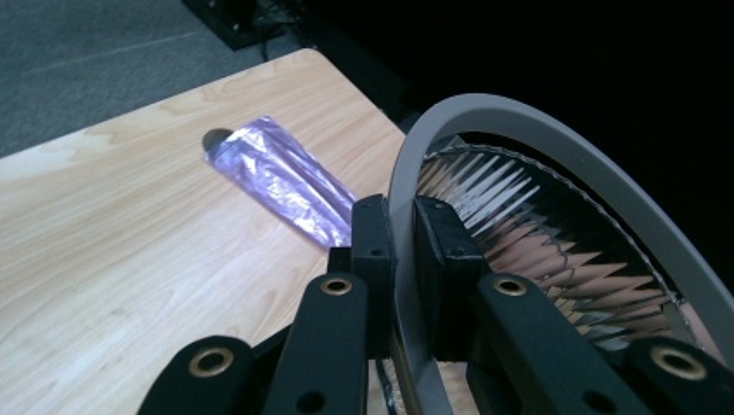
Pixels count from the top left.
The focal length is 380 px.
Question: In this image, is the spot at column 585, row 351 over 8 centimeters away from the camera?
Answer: no

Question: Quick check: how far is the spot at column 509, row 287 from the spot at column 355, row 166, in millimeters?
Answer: 446 millimeters

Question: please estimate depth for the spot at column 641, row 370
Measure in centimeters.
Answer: 5.5 centimeters

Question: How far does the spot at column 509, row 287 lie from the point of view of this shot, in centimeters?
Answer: 7.4 centimeters

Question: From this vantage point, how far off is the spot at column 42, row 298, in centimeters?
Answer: 29.2 centimeters

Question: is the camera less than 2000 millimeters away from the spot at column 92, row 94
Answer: yes

